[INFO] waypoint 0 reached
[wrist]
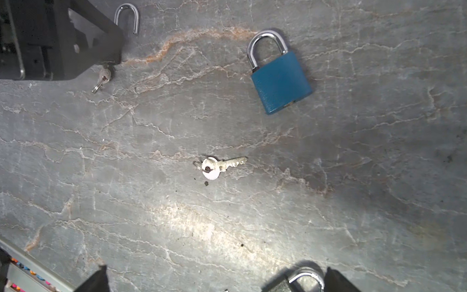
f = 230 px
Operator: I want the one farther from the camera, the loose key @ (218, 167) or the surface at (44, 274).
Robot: surface at (44, 274)
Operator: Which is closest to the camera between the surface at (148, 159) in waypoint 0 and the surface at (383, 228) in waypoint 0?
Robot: surface at (383, 228) in waypoint 0
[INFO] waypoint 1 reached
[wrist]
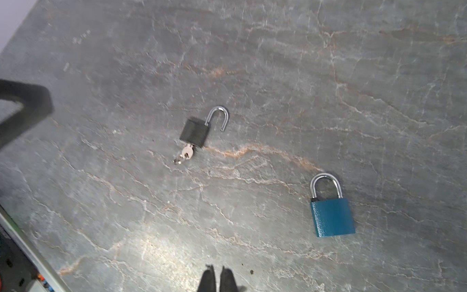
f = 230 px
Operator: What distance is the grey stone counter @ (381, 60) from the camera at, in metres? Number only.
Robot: 0.295
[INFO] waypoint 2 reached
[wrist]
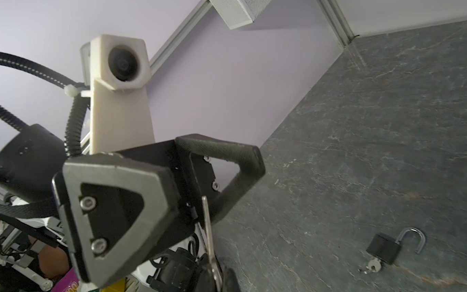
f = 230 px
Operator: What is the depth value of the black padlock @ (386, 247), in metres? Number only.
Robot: 0.337
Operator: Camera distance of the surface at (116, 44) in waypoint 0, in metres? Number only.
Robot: 0.216
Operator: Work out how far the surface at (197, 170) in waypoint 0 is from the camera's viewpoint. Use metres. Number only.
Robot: 0.217
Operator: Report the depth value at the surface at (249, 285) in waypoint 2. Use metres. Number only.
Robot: 0.453
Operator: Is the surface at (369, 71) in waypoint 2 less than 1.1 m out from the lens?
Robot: Yes
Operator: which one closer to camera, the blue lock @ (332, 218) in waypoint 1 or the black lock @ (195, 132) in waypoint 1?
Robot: blue lock
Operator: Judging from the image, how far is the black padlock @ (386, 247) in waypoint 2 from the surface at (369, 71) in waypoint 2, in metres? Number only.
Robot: 0.431
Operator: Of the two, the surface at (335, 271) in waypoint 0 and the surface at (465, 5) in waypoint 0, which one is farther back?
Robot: surface at (465, 5) in waypoint 0
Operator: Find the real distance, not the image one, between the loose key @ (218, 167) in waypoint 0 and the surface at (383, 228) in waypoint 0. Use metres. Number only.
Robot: 0.136
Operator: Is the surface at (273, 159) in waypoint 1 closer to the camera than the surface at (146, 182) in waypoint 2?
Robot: No
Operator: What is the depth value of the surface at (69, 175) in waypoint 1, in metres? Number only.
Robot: 0.329
